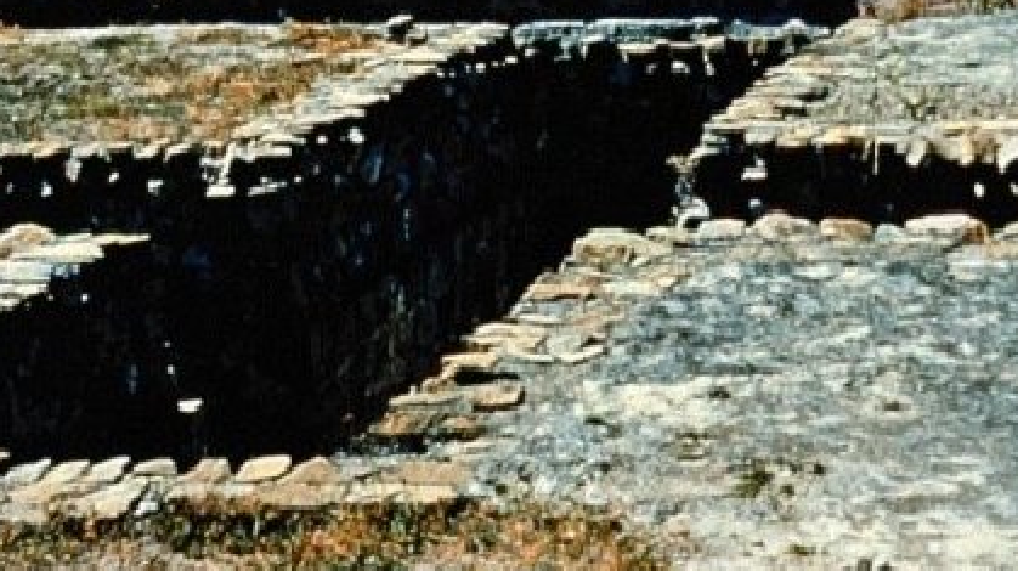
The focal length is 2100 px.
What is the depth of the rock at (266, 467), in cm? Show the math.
Endpoints: (234, 474), (292, 463)
Real size ~ 19.9 cm
Apparent size = sqrt((292 - 234)**2 + (474 - 463)**2) = 59 px
Distance from the camera = focal length * real size / apparent size = 2100 * 19.9 / 59 = 708.3 cm
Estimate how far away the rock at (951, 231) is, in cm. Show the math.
Endpoints: (902, 228), (988, 229)
Real size ~ 38.4 cm
Apparent size = sqrt((988 - 902)**2 + (229 - 228)**2) = 86 px
Distance from the camera = focal length * real size / apparent size = 2100 * 38.4 / 86 = 937.7 cm
